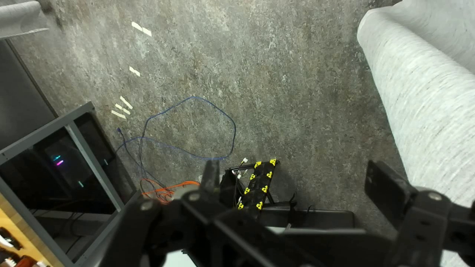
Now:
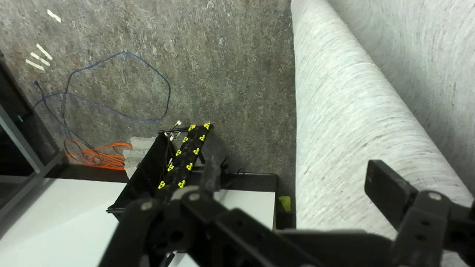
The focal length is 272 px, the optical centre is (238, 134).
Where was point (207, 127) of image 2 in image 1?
[273, 163]
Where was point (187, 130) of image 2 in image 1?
[254, 167]
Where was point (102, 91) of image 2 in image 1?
[174, 134]
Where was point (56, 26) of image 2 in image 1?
[136, 80]
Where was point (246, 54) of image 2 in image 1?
[310, 88]
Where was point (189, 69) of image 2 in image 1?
[253, 108]
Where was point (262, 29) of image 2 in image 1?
[326, 61]
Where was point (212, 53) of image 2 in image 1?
[275, 90]
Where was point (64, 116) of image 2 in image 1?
[141, 158]
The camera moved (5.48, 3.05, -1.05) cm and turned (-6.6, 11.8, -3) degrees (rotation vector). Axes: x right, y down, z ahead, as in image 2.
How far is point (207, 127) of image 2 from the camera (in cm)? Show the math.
Match in image 1: (273, 163)
Lens distortion: small
With the camera's turn undone = (273, 163) rotated by (6.6, -11.8, 3) degrees = (216, 132)
Disparity in x = 216 - 207 = 9 px, too small to triangulate
Estimated depth ≈ 167.0 cm
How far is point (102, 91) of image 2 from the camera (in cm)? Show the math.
Match in image 1: (174, 134)
Lens distortion: small
With the camera's turn undone = (174, 134) rotated by (6.6, -11.8, 3) degrees = (111, 96)
Disparity in x = 111 - 102 = 9 px, too small to triangulate
Estimated depth ≈ 173.6 cm
